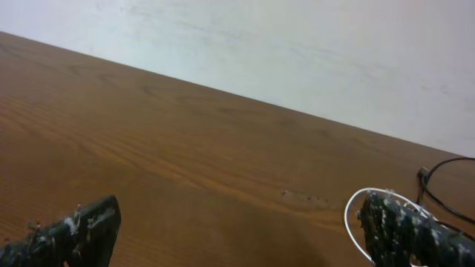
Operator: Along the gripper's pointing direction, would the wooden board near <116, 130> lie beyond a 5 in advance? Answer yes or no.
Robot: yes
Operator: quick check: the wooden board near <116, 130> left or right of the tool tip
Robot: left
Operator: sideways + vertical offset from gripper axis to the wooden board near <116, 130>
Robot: left: 8.0 in, then down: 3.7 in
